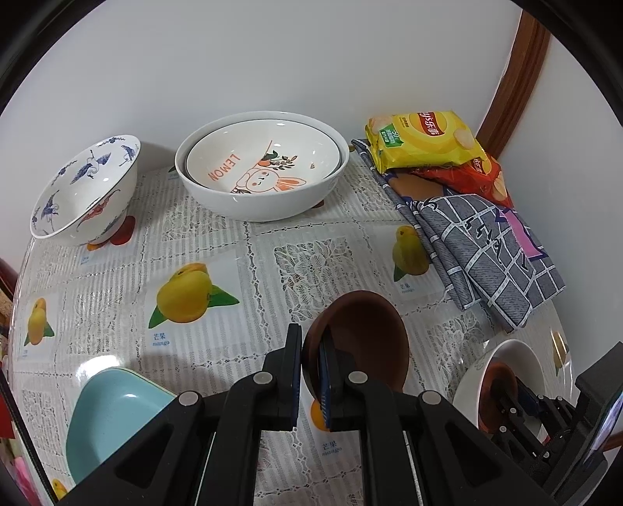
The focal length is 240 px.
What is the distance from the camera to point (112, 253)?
217mm

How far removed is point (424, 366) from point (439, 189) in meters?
0.284

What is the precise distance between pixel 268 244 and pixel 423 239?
182 millimetres

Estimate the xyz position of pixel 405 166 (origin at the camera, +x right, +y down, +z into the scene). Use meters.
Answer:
(0.143, -0.153, 0.305)

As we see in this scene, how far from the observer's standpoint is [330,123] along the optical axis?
343 mm

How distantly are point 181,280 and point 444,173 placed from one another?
393 mm

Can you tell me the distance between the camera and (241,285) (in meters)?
0.217

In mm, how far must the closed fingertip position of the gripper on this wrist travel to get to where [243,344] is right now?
86

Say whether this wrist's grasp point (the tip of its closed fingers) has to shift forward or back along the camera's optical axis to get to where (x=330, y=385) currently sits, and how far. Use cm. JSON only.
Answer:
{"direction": "back", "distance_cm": 5.7}

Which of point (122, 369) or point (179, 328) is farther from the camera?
point (179, 328)

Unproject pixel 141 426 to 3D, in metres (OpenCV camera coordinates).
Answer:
(-0.133, 0.125, 0.127)

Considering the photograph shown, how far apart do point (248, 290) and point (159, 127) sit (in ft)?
0.918

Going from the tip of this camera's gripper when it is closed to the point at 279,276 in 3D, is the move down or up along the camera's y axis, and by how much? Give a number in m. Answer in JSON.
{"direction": "up", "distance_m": 0.030}

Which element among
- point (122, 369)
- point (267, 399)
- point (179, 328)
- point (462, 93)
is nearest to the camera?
point (267, 399)

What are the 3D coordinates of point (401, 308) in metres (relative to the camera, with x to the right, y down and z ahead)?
(0.094, 0.037, 0.226)

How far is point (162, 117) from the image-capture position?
0.792 ft

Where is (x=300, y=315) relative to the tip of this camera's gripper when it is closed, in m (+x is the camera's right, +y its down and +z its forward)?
(-0.006, 0.005, 0.081)

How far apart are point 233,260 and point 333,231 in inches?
4.39

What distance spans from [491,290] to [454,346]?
0.071 meters

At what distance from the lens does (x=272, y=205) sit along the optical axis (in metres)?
0.209

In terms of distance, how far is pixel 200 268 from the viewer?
0.217 meters

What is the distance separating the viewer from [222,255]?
229mm

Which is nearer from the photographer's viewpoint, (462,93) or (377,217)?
(377,217)

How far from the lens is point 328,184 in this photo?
0.709 ft

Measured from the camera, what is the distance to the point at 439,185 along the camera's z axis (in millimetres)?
341

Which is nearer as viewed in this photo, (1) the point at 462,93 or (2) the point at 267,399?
(2) the point at 267,399

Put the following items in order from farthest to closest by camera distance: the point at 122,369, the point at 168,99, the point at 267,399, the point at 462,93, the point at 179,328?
the point at 462,93, the point at 168,99, the point at 179,328, the point at 122,369, the point at 267,399
